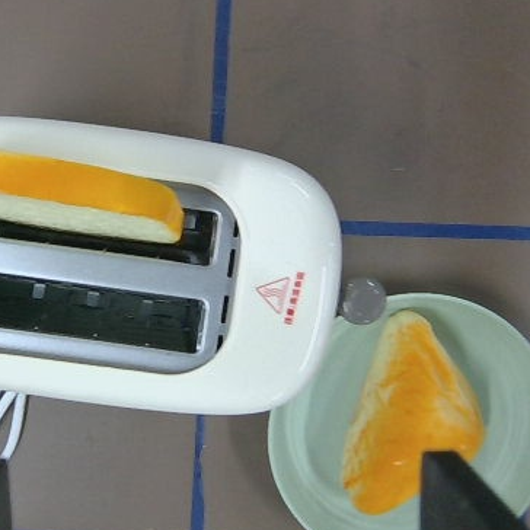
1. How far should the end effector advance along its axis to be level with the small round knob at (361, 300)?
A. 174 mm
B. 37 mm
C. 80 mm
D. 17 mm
A
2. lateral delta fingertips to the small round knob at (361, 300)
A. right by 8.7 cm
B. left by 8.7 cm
A
